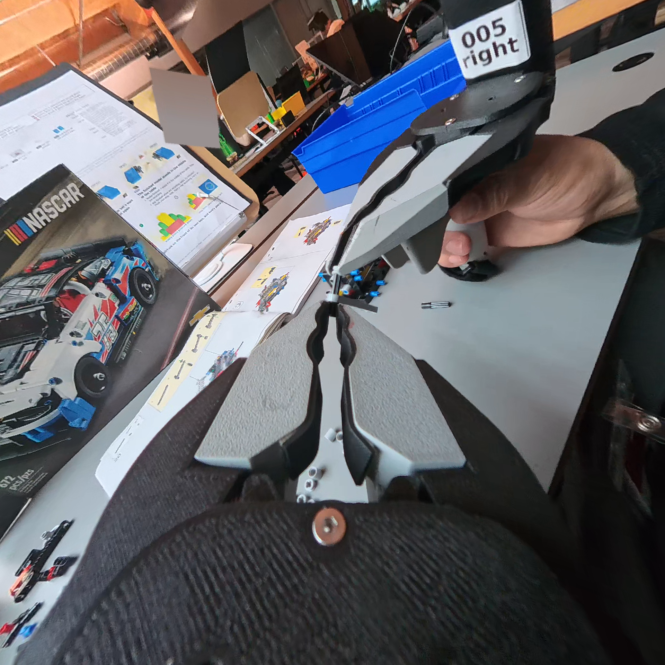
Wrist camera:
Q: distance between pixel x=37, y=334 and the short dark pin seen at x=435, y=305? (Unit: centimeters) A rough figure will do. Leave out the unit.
48
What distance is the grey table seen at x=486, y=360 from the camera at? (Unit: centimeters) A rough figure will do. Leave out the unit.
19
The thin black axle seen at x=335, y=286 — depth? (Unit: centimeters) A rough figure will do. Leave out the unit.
15
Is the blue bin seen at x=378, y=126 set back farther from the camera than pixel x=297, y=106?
No.
